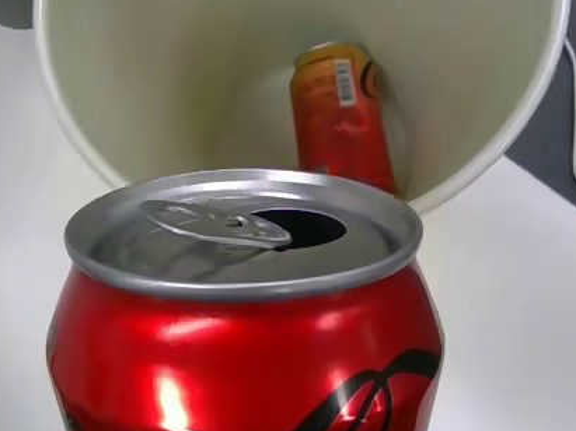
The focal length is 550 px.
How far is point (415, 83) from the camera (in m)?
0.380
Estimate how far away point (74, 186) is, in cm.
47.2
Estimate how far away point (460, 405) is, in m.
0.402
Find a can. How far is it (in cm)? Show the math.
Location: (335, 98)
Opposite edges: (295, 123), (380, 115)
Size in the image = √((380 - 295)² + (123 - 115)²) = 85 px
Actual size ≈ 5.8 cm
Distance = focal length × actual size / size in the image = 550 × 5.8 / 85 = 37.5 cm
